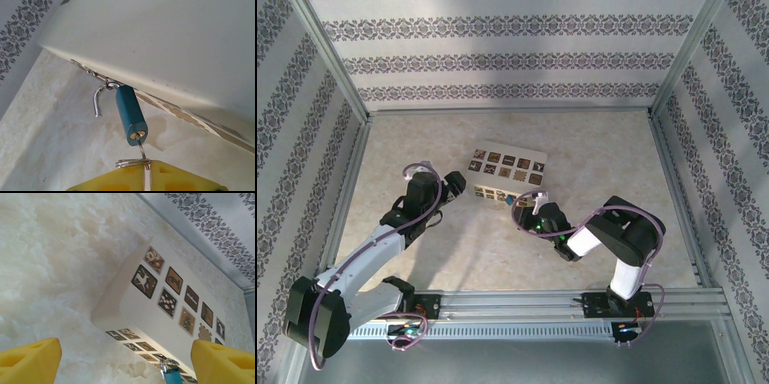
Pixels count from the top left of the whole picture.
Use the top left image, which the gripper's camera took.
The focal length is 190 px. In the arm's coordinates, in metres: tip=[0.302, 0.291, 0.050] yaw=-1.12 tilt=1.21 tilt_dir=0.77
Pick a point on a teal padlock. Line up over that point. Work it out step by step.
Teal padlock: pixel (130, 115)
Spot straight below the gripper: (188, 184)
Offset right in the picture ≈ 0.005 m, ignoring height (the point only appears left of the landing spot because of the viewpoint)
Offset up in the picture ≈ 0.020 m
Picture right, in the arm's axes = (cos(yaw), sin(yaw)) = (cos(-1.12), sin(-1.12)) = (0.436, -0.900)
Picture up, in the arm's axes = (-sin(yaw), cos(yaw)) = (0.900, 0.436)
Move = offset right * picture right + offset up * picture up = 0.005 * (0.436, -0.900) + 0.020 * (0.900, 0.436) = (0.020, 0.004) m
New position = tip + move = (0.302, 0.291) + (0.020, 0.004) = (0.322, 0.295) m
Length of the move = sqrt(0.020^2 + 0.004^2) = 0.02040 m
Lined up to begin with (within 0.02 m)? 0.02040 >= 0.02, so no
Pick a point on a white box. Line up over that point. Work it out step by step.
White box: pixel (210, 36)
Spot straight below the gripper: (188, 184)
Offset right in the picture ≈ 0.054 m
Offset up in the picture ≈ 0.013 m
Picture right, in the arm's axes = (cos(yaw), sin(yaw)) = (cos(-1.12), sin(-1.12)) = (0.436, -0.900)
Picture up, in the arm's axes = (-sin(yaw), cos(yaw)) = (0.900, 0.436)
Move = offset right * picture right + offset up * picture up = 0.054 * (0.436, -0.900) + 0.013 * (0.900, 0.436) = (0.035, -0.043) m
New position = tip + move = (0.302, 0.291) + (0.035, -0.043) = (0.337, 0.248) m
Length of the move = sqrt(0.035^2 + (-0.043)^2) = 0.055 m
Lined up to begin with (within 0.02 m)? 0.055 >= 0.02, so no
